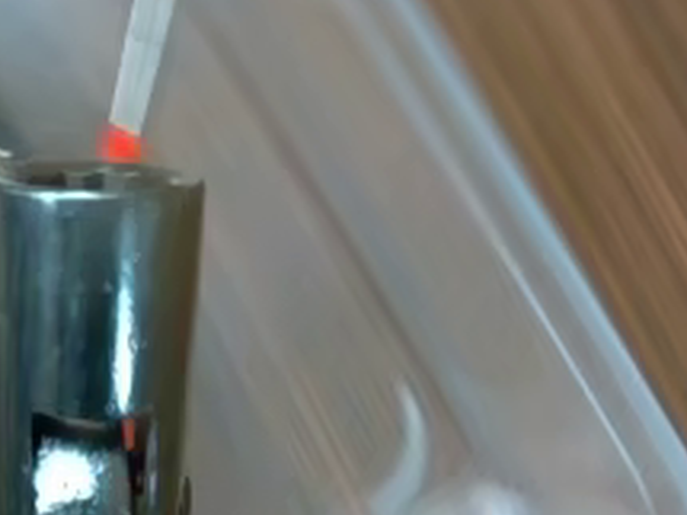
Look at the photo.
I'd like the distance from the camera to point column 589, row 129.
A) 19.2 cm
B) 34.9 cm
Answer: B
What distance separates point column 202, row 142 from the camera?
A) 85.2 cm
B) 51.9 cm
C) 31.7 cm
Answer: C
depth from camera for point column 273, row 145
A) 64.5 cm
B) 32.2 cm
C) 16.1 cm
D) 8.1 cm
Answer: B
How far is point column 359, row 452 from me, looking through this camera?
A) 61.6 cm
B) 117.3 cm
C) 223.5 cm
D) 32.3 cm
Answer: D
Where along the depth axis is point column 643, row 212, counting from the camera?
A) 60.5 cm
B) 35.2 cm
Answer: B
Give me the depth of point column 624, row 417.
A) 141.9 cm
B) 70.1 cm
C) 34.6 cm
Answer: C
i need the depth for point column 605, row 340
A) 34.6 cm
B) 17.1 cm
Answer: A
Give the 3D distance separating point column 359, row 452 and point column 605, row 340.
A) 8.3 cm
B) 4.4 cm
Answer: A
